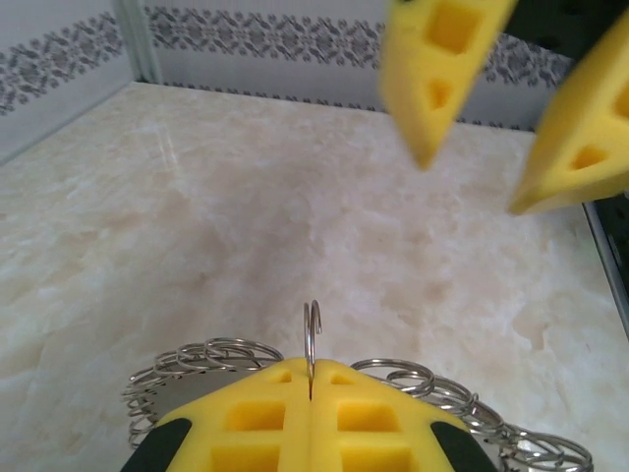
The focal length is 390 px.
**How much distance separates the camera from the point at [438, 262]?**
It's about 14.6 inches away.

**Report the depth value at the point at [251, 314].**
12.9 inches or so.

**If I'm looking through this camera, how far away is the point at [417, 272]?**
Estimated at 14.2 inches.

